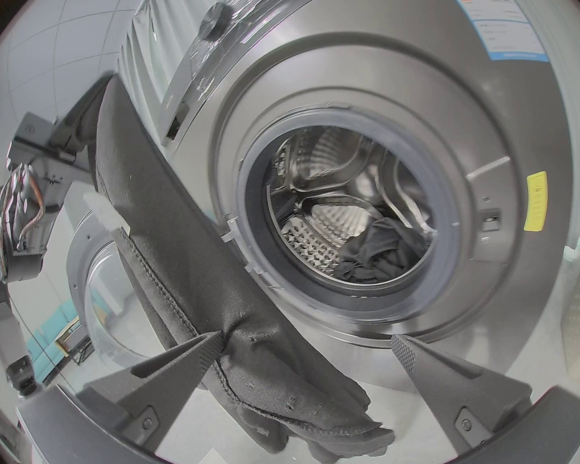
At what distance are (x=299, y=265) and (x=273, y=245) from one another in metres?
0.07

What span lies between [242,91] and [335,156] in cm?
31.7

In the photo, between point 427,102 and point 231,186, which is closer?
point 427,102

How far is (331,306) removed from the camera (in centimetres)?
31.0

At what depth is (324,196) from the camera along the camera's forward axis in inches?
21.45

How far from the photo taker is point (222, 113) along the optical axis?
0.747ft

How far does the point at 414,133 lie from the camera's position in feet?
0.42

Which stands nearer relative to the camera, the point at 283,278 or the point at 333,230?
the point at 283,278

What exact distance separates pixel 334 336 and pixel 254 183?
0.33 meters

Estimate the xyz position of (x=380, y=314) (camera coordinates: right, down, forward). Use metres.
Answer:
(0.142, 0.131, 0.249)

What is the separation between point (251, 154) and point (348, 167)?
0.967 ft

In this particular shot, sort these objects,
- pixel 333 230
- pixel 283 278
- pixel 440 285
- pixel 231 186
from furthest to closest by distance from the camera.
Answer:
pixel 333 230, pixel 283 278, pixel 231 186, pixel 440 285

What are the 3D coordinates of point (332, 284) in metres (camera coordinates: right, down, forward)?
(0.087, 0.109, 0.362)

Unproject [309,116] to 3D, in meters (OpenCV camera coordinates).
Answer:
(0.019, -0.120, 0.170)

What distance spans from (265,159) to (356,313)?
28.8cm

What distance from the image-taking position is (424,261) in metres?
0.23

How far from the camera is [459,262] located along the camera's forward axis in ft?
0.47

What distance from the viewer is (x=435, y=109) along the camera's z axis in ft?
0.35

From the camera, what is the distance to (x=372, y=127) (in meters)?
0.14

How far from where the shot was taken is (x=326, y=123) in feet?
0.54

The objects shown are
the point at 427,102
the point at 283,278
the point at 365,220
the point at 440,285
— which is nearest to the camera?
the point at 427,102

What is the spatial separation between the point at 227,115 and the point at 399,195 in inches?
15.48

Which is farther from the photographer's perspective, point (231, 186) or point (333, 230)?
point (333, 230)
